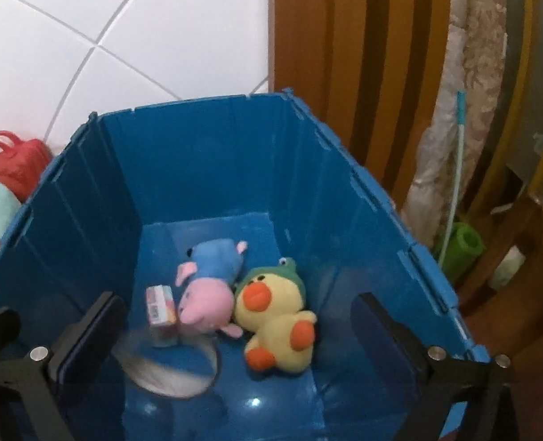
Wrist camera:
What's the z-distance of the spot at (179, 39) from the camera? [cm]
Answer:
53.4 cm.
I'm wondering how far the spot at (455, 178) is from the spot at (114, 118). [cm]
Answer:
100.1 cm.
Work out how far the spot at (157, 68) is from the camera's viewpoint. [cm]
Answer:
56.8 cm.
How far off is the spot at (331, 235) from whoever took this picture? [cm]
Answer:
34.4 cm.
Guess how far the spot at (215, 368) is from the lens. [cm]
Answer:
39.3 cm.
